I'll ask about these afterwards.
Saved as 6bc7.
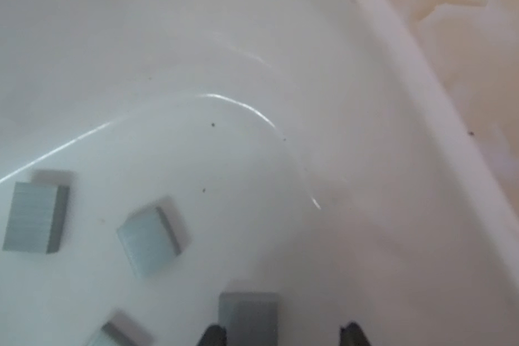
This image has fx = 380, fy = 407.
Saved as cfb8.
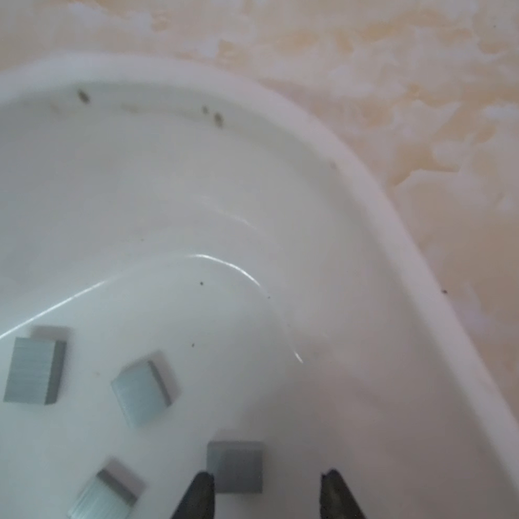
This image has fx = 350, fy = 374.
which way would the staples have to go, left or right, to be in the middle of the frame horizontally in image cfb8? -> right
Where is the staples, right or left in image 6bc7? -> left
